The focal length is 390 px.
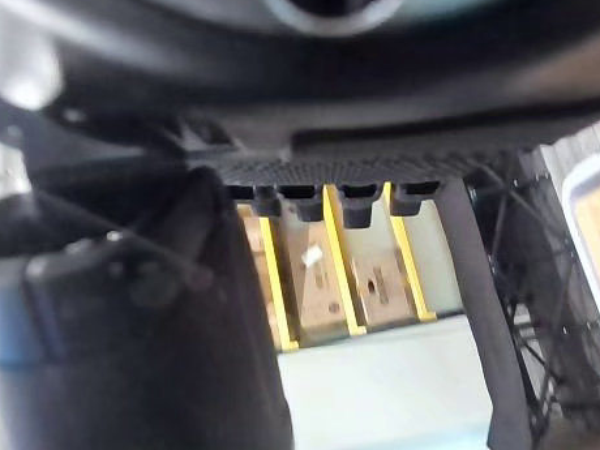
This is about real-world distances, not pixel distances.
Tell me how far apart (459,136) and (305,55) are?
0.026 m

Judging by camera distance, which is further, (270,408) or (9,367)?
(270,408)

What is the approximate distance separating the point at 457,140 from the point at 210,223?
41 mm

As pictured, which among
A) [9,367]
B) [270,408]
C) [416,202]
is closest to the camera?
[9,367]

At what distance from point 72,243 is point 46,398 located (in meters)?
0.020

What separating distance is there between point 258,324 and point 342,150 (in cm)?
3.5

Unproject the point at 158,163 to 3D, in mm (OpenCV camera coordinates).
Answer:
(-22, -10, 62)

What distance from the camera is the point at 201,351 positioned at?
60mm

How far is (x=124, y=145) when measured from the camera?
0.060 meters

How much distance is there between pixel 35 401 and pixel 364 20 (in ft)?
0.211

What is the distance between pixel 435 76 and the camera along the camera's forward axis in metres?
0.053

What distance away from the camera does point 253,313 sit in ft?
0.234

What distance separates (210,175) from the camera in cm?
6.6

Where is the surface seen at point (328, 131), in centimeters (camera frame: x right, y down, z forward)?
(0.4, -1.4, 5.9)

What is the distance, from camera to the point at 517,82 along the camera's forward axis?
0.175 feet

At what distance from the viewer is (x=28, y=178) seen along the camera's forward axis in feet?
0.200

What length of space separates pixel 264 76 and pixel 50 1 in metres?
0.027

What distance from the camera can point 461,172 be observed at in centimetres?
8.3

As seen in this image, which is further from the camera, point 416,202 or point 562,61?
point 416,202

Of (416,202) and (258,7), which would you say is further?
(416,202)

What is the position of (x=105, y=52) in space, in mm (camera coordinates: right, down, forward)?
(-25, -22, 51)

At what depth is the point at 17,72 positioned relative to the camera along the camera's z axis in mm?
53

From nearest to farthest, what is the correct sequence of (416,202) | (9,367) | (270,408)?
(9,367)
(270,408)
(416,202)
